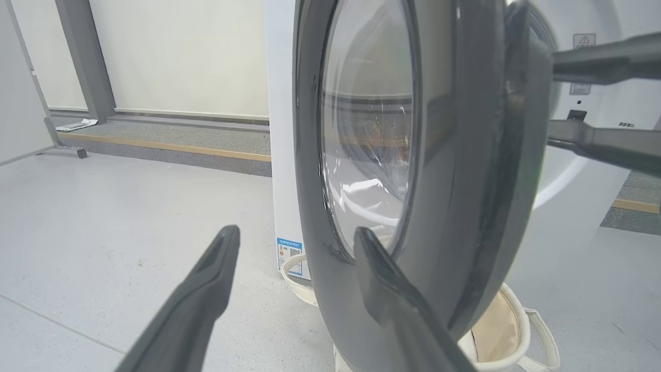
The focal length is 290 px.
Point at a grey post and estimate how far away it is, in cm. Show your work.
Pixel: (85, 59)
Opposite edges: (73, 63), (102, 55)
Size in the image = √((102 − 73)² + (63 − 55)²) = 30 px
Real size ≈ 18.1 cm
Depth = focal length × real size ÷ size in the image = 290 × 18.1 ÷ 30 = 175.0 cm
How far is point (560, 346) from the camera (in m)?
0.601
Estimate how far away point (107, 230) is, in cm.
103.9
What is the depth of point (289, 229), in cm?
69.2
